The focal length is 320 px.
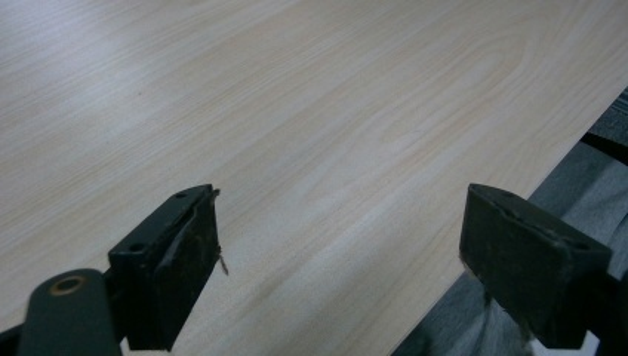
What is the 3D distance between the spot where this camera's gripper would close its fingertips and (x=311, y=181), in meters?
0.042

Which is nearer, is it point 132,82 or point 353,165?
point 353,165

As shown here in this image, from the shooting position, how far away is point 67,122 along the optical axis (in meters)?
0.174

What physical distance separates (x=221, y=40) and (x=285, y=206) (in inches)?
5.18

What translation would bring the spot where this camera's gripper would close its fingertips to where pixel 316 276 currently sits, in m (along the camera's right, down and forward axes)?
(-0.009, 0.032, 0.016)

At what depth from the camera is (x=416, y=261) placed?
133 millimetres

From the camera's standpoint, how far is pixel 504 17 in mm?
228

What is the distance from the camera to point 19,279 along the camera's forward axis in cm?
12.9

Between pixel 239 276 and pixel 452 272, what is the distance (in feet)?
0.285

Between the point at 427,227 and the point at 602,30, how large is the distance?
0.678ft

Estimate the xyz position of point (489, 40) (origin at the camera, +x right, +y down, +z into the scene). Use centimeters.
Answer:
(11.7, -9.2, 21.3)

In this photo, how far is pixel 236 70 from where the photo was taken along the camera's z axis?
0.642 ft

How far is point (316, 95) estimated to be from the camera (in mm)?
185

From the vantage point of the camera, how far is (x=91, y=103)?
0.181 metres

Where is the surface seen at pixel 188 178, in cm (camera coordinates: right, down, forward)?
(-6.0, 0.0, 15.4)

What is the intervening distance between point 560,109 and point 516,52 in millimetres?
51

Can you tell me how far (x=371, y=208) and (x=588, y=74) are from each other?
0.553 ft

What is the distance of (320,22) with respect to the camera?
0.223 metres

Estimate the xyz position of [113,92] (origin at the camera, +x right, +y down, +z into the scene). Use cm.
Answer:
(-11.7, -5.0, 18.6)

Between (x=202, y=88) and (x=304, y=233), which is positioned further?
(x=202, y=88)

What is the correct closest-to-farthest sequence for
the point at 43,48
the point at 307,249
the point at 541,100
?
the point at 307,249, the point at 541,100, the point at 43,48

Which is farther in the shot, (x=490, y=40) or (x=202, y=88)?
(x=490, y=40)

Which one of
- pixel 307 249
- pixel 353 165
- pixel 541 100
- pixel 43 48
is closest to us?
pixel 307 249

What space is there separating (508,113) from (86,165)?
22.4 cm

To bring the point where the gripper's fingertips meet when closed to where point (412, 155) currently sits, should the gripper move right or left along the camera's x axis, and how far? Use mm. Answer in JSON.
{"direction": "right", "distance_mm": 40}

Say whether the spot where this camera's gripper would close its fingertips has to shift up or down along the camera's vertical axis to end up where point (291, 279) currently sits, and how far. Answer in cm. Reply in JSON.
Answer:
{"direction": "down", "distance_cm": 3.3}

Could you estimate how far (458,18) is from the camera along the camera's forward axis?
0.226 meters
